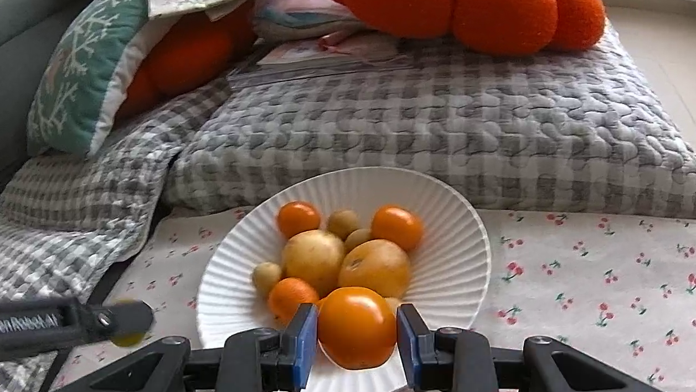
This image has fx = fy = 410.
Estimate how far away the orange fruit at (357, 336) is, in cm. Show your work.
Physical span ≈ 2.9 cm
Edges: (357, 287), (357, 368)
Apparent span = 368 - 287 = 81 px
Distance = focal length · physical span / apparent span = 410 · 2.9 / 81 = 14.7 cm
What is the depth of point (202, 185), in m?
0.420
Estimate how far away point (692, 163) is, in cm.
26.7
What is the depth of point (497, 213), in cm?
32.8
